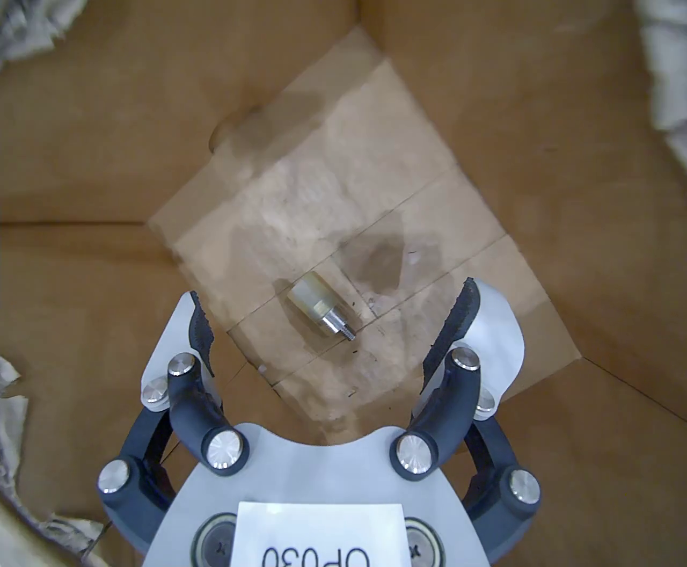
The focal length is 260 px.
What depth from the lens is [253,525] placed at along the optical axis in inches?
4.52

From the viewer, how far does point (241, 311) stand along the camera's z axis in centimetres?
62.8

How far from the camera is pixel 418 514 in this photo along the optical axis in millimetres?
119

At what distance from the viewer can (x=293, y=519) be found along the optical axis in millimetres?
117

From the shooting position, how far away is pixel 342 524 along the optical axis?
0.380 feet

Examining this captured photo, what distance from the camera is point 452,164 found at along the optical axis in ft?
1.68

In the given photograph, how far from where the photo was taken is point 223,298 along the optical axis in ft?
2.06
